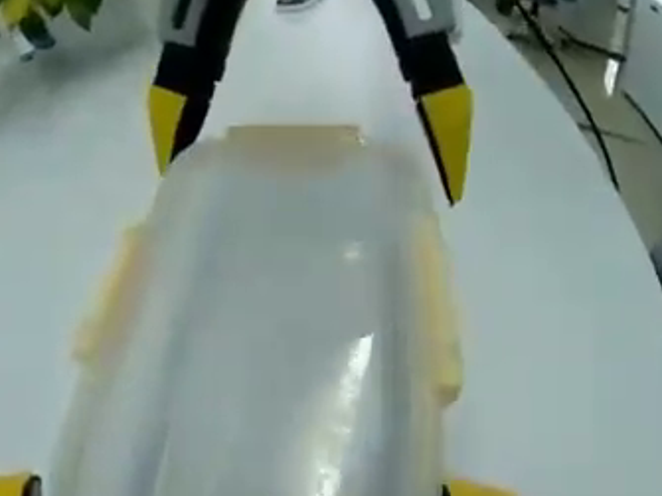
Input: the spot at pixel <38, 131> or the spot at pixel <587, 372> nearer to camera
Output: the spot at pixel <587, 372>
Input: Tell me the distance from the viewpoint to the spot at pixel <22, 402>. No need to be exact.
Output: roughly 17 cm
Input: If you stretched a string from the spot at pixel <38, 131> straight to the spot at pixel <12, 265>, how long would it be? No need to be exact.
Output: roughly 22 cm
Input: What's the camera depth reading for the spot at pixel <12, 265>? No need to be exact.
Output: roughly 23 cm
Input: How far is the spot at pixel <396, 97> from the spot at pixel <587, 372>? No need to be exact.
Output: roughly 27 cm
